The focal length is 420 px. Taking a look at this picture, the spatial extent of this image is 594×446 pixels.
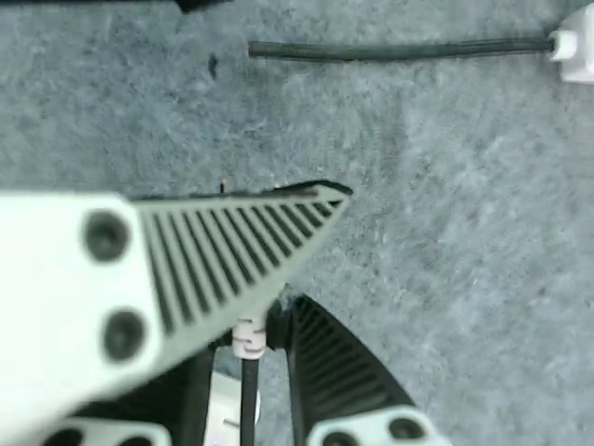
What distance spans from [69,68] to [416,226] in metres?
0.172

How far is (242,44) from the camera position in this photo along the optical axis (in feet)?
0.637

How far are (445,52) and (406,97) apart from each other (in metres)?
0.025

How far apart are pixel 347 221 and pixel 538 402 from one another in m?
0.124

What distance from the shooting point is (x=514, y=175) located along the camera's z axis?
0.199m

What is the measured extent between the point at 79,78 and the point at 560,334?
25.0 centimetres

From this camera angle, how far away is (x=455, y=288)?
0.195 meters

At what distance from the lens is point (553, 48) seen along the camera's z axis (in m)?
0.191

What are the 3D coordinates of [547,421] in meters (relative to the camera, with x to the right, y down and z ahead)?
(0.121, 0.096, 0.199)

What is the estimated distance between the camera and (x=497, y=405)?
198mm

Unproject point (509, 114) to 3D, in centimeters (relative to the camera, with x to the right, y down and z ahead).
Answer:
(10.2, -4.9, 19.8)

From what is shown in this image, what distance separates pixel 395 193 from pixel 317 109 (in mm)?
53

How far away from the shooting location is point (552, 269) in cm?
19.8

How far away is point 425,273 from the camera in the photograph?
19.5 cm

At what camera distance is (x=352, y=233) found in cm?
19.4

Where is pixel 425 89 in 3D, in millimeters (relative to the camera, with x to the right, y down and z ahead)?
(63, -61, 198)

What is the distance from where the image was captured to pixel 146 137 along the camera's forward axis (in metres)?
0.191

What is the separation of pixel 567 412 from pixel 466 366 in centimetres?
5.5
